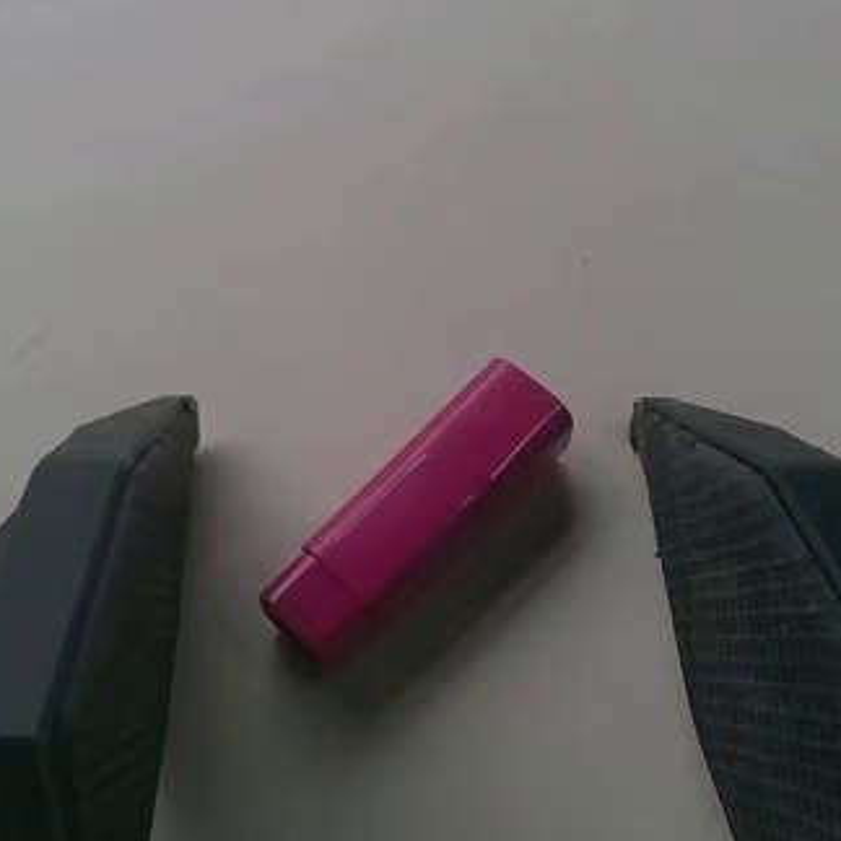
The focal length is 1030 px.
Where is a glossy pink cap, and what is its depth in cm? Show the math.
Pixel: (473, 455)
Edge pixels: (289, 637), (543, 389)
Size in the image = √((543 − 289)² + (637 − 389)²) = 355 px
Physical size ≈ 3.2 cm
Distance from the camera = focal length × physical size ÷ size in the image = 1030 × 3.2 ÷ 355 = 9.3 cm
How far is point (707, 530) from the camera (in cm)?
8.7
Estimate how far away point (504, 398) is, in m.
0.095
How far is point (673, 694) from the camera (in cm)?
9.1
